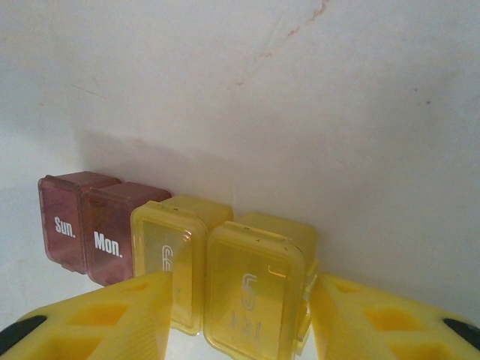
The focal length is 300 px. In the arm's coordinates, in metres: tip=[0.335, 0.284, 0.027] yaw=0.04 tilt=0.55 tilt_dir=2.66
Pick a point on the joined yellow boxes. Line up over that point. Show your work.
Joined yellow boxes: pixel (251, 293)
Going straight down, the gripper lands at: (242, 285)
Offset right in the image ≈ 0.008 m
Offset up in the image ≈ 0.006 m (measured parallel to the ground, though from here the point appears below the landing spot)
Image right, in the arm's axes = (cos(yaw), sin(yaw)) = (cos(0.04), sin(0.04)) = (0.999, 0.040)
Image up, in the arm's axes = (-sin(yaw), cos(yaw)) = (-0.040, 0.999)
Move = offset right * image right + offset up * image up = 0.008 * (0.999, 0.040) + 0.006 * (-0.040, 0.999) = (0.008, 0.006) m
Goal = tip + move = (0.335, 0.284) + (0.008, 0.006) = (0.343, 0.290) m
Distance to move = sqrt(0.008^2 + 0.006^2) = 0.010 m
Already lined up (within 0.02 m)? 0.010 < 0.02, so yes
